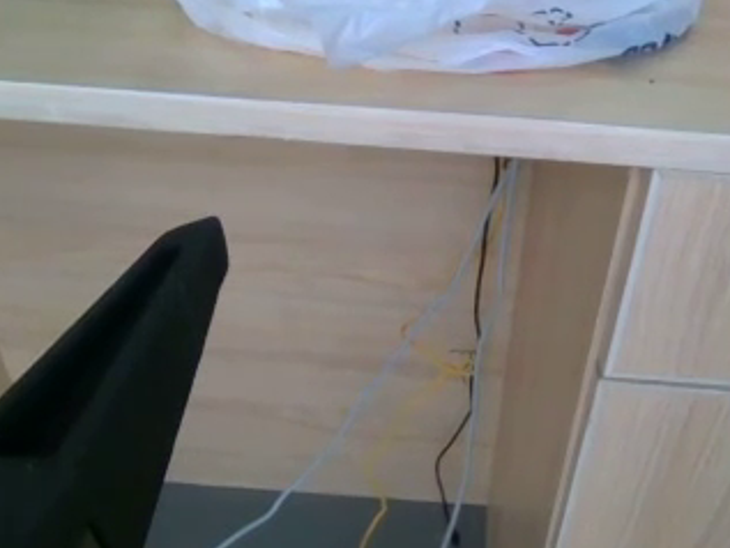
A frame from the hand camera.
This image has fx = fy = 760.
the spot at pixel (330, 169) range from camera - 86.2 centimetres
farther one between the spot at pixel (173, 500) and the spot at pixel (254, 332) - The spot at pixel (173, 500)
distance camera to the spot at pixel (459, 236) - 88.1 centimetres
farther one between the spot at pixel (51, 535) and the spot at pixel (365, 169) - The spot at pixel (365, 169)
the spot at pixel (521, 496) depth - 67.0 centimetres
